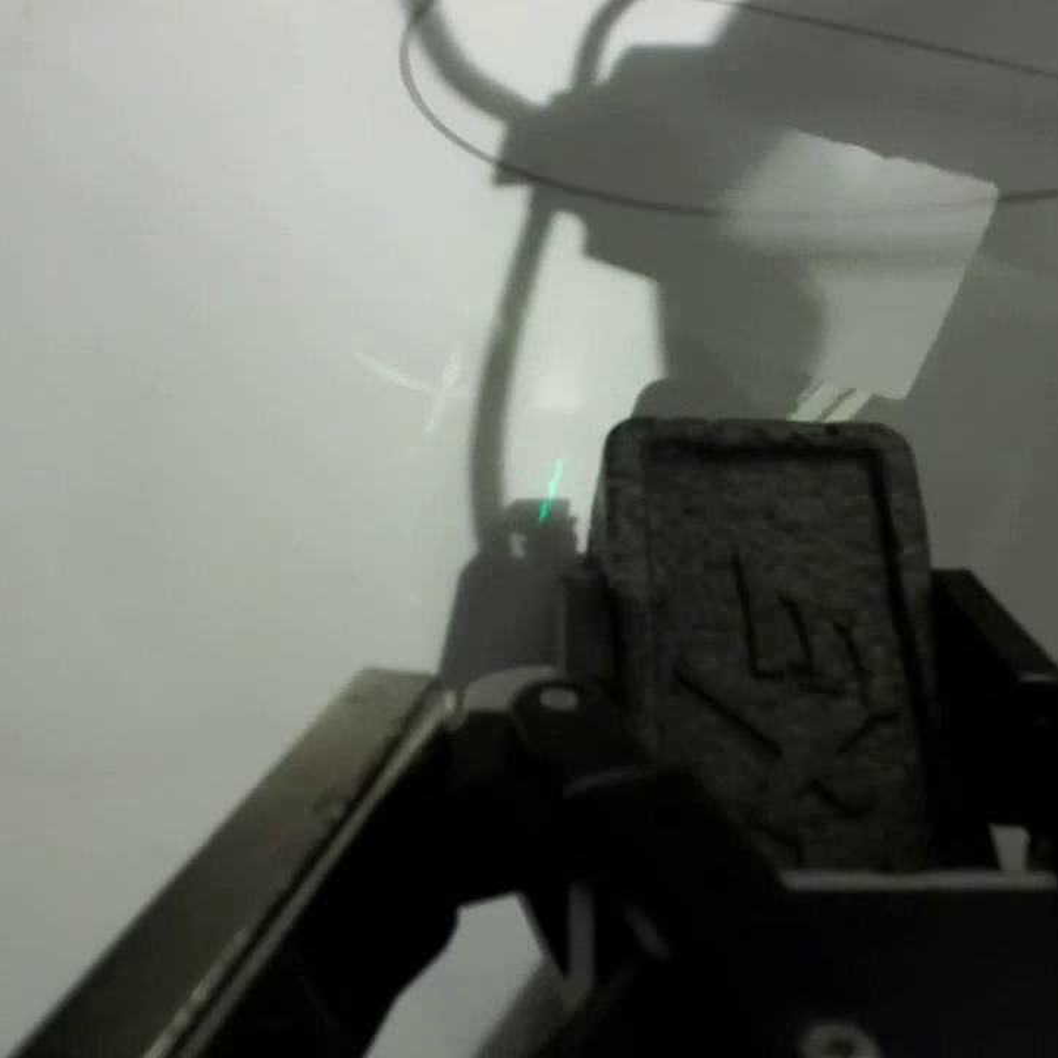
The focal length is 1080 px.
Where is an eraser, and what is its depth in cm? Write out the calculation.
Location: (778, 542)
Edge pixels: (615, 645), (928, 642)
Apparent size = sqrt((928 - 615)**2 + (645 - 642)**2) = 313 px
Physical size ~ 4.3 cm
Distance from the camera = focal length * physical size / apparent size = 1080 * 4.3 / 313 = 14.8 cm
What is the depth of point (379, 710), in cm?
11.6
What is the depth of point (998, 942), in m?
0.09
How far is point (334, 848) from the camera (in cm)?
9.5
